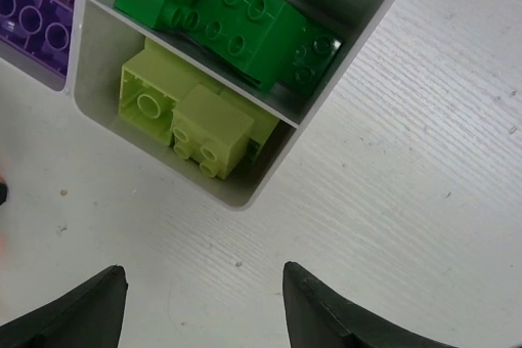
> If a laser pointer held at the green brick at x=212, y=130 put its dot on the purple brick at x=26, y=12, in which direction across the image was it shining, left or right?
left
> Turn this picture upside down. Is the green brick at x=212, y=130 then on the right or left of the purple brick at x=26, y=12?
left
